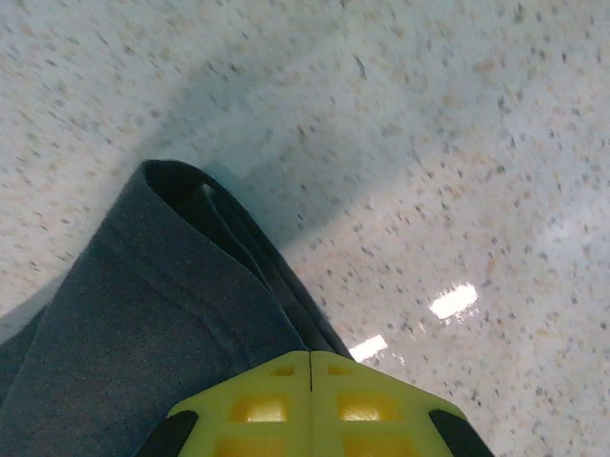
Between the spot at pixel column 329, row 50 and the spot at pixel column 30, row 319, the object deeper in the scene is the spot at pixel column 30, row 319.
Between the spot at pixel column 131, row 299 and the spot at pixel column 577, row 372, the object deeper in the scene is the spot at pixel column 577, row 372.
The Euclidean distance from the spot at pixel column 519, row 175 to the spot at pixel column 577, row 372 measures 90 mm.
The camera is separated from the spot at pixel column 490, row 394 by 161 mm.
